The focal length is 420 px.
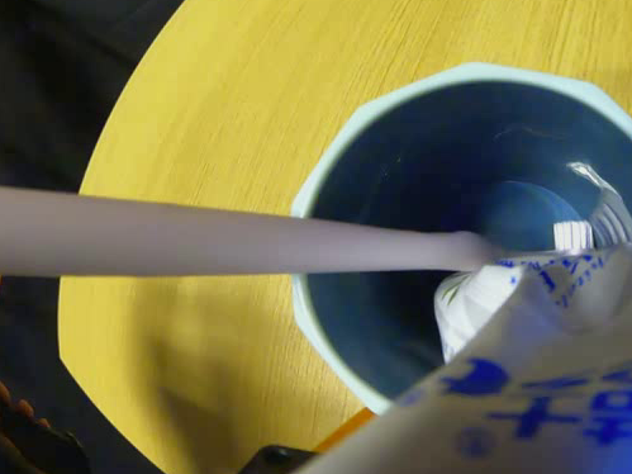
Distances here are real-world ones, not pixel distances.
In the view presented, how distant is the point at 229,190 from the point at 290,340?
5.10 inches

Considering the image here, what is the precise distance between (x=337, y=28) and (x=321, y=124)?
0.328 ft

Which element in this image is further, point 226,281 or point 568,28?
point 226,281

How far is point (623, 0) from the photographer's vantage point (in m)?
0.16

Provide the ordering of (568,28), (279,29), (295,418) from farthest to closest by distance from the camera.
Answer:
(279,29) → (295,418) → (568,28)

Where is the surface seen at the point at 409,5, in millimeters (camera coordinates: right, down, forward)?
(53, -192, 251)

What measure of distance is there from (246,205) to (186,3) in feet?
1.39

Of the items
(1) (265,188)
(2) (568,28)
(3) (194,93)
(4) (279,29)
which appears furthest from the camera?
(3) (194,93)

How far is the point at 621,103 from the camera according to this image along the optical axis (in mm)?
155

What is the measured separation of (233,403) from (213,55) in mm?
351

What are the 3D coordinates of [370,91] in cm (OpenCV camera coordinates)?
(3.1, -10.6, 24.9)

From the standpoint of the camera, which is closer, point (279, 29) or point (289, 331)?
point (289, 331)

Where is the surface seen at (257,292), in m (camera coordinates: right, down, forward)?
(-0.041, 0.041, 0.270)

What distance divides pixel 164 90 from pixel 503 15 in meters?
0.37

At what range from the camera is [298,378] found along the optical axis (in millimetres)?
244

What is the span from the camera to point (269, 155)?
288mm

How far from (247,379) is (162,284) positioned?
0.406ft

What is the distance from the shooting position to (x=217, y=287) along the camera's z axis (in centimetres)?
29.5

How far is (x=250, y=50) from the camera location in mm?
342

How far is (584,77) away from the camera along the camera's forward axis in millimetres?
169

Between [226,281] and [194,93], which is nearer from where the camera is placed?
[226,281]

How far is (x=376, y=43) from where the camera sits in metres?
0.26

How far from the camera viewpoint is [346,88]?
0.26 m
